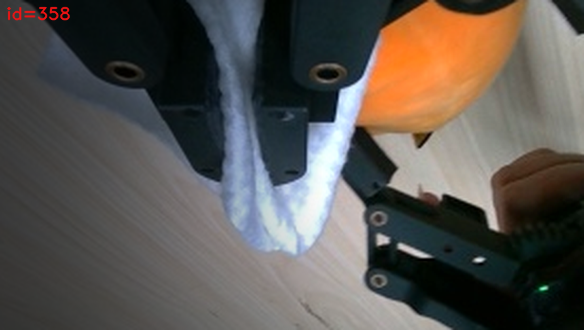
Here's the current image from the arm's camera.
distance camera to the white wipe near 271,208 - 11 centimetres
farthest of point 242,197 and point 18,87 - Point 18,87
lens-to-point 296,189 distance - 12 centimetres
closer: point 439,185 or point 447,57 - Point 447,57
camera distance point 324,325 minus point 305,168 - 34 centimetres
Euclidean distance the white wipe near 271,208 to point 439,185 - 22 centimetres
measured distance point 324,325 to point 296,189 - 35 centimetres
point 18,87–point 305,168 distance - 23 centimetres
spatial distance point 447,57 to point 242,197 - 6 centimetres
